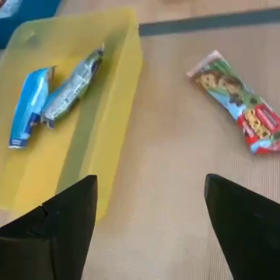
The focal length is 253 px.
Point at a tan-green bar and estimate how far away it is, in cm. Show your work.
Pixel: (72, 86)
Edge pixels: (42, 121), (102, 56)
Size in the image = √((102 - 42)² + (121 - 56)²) = 88 px
Physical size ≈ 12.0 cm
Distance = focal length × physical size / size in the image = 253 × 12.0 / 88 = 34.5 cm
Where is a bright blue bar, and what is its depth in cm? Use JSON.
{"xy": [31, 107], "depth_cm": 34.8}
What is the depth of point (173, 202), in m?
0.242
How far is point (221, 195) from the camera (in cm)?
8.9
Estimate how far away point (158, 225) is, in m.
0.240
